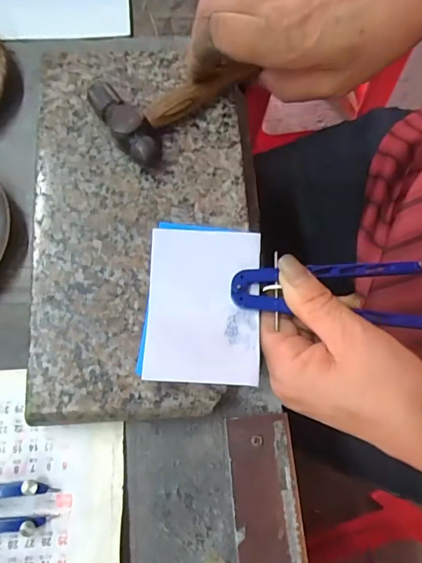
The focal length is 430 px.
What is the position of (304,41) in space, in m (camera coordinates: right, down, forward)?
(0.051, -0.130, 0.232)

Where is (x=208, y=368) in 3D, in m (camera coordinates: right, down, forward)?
(-0.001, 0.047, 0.229)

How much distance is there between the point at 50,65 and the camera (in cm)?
29.6

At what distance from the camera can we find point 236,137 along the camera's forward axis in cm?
28.5

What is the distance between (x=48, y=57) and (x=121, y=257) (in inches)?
6.24

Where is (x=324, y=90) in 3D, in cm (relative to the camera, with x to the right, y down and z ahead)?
(6.9, -11.7, 26.1)

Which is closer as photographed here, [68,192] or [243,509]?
[243,509]

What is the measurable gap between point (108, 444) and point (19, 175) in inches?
7.57

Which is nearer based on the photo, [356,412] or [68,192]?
[356,412]

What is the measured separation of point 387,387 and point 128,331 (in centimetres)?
13.9

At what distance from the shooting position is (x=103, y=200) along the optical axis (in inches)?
10.55

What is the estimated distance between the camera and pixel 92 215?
0.264m

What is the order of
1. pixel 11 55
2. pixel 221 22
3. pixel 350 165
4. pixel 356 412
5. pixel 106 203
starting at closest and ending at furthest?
pixel 356 412, pixel 221 22, pixel 106 203, pixel 11 55, pixel 350 165

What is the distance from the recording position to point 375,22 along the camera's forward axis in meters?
0.229

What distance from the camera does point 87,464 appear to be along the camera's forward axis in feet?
0.803

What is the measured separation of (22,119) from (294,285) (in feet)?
0.770

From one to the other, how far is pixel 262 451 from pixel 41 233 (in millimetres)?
185

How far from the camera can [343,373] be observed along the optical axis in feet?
0.690

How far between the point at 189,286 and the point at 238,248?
0.125 feet

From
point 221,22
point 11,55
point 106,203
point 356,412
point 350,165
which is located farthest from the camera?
point 350,165

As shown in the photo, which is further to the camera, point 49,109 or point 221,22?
point 49,109

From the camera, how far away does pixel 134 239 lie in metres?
0.262

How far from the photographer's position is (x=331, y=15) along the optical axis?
0.751ft
